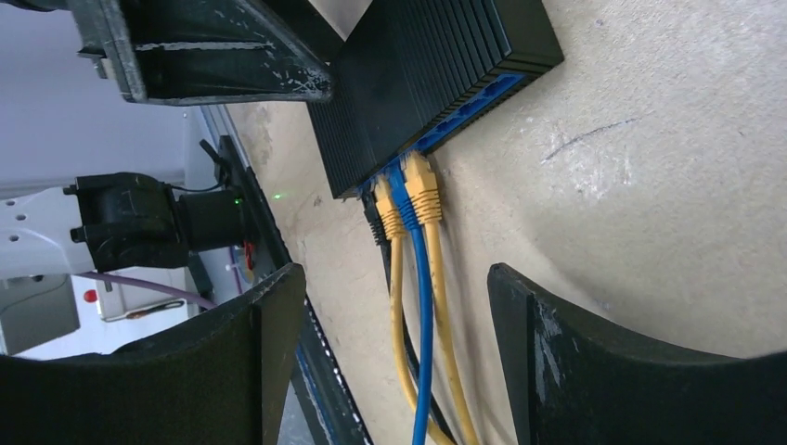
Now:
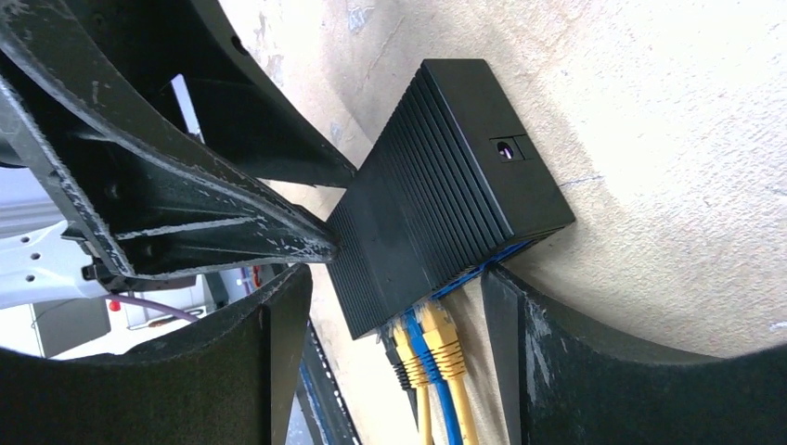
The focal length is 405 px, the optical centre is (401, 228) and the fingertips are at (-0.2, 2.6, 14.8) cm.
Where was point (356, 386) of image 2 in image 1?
[358, 360]
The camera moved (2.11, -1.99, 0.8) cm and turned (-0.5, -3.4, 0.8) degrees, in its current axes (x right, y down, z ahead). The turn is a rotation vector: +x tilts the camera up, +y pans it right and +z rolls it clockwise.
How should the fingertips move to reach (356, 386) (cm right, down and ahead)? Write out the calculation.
Match in image 1: (358, 360)
Lens distortion: small
Without the rotation = (358, 360) rotated by (0.5, 3.4, -0.8) degrees = (384, 356)
Shift in y = 356 − 386 = -30 px
Pixels from centre = 356 − 228 = 128 px
Depth = (focal length × move down − pixels from centre × move ahead) / shift = (405 × (-1.99) − 128 × 0.8) / (-30) = (-805.95 − 102.4) / (-30) = -908.35 / (-30) = 30.3 cm
Right of the camera = (x − centre x) × depth / focal length = (356 − 401) × 30.3 / 405 = -3.4 cm
Down from the camera = (y − centre y) × depth / focal length = (386 − 228) × 30.3 / 405 = 11.8 cm
From the fingertips = (right, down, depth) − fingertips = (-3.4, 11.8, 30.3) − (-0.2, 2.6, 14.8) = (-3.2, 9.2, 15.5) cm
Between the fingers? no
